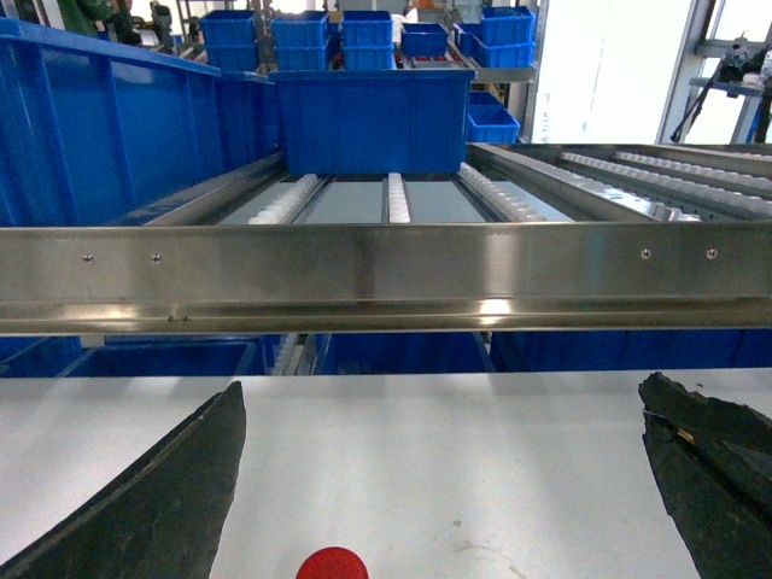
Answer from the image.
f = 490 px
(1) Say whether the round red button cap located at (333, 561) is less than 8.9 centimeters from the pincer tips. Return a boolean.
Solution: false
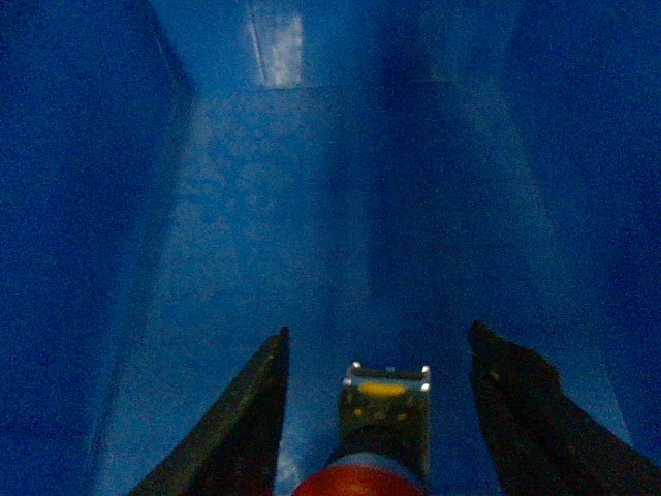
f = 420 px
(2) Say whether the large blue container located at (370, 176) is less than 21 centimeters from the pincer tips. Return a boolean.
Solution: false
